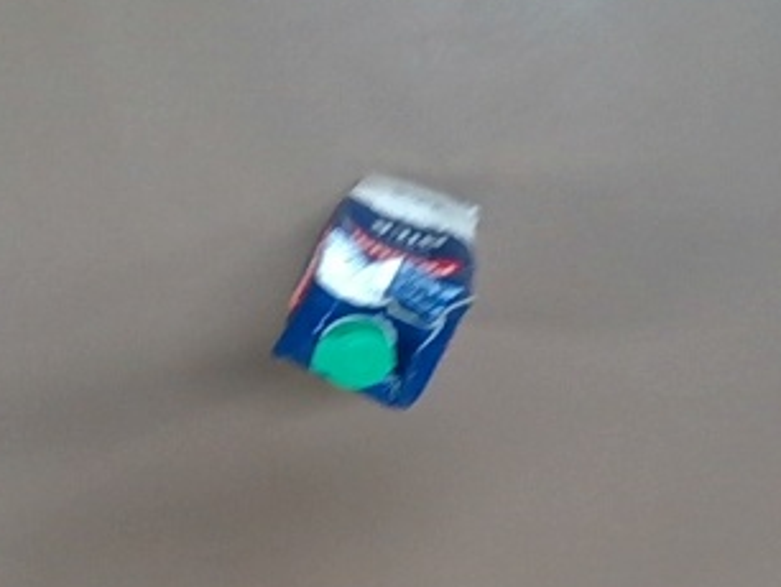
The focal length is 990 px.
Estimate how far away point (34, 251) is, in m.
0.625
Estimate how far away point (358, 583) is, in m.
0.676
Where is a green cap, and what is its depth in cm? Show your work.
Location: (358, 353)
Endpoints: (340, 386), (374, 317)
Span in pixels = sqrt((374 - 340)^2 + (386 - 317)^2) = 77 px
True span ≈ 3.5 cm
Depth = focal length * true span / span in pixels = 990 * 3.5 / 77 = 45.0 cm
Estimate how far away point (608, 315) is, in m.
0.618
